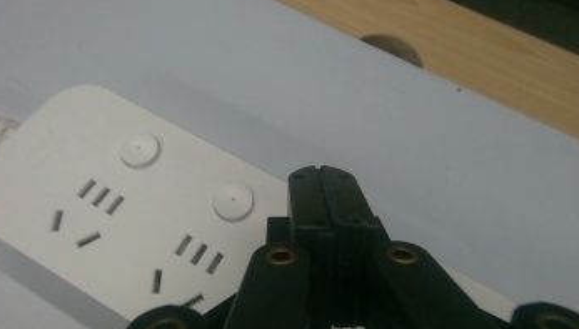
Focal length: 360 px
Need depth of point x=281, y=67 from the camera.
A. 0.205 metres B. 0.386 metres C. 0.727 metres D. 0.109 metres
A
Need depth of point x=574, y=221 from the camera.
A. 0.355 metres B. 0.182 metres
B
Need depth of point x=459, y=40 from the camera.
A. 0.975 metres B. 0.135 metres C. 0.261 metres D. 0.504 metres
C
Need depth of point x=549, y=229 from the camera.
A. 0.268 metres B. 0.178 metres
B
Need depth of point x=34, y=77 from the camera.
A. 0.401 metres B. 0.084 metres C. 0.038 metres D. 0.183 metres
D
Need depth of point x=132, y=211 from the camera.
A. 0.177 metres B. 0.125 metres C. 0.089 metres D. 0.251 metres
B
